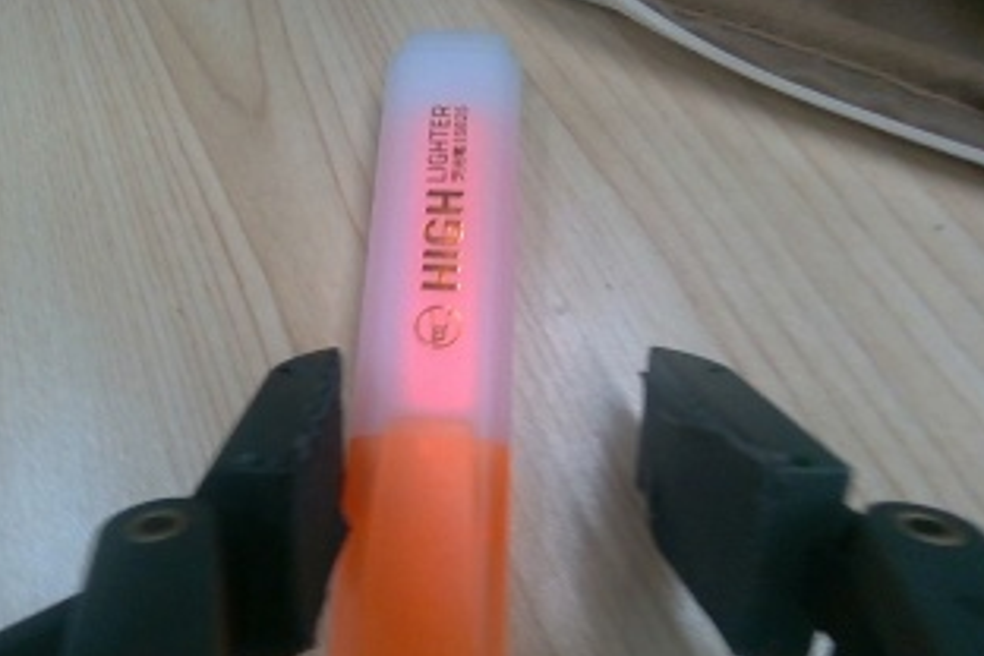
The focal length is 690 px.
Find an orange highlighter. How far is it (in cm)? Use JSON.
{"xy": [417, 607], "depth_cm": 7.7}
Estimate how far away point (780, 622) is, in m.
0.07
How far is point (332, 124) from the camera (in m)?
0.14
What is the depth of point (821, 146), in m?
0.13
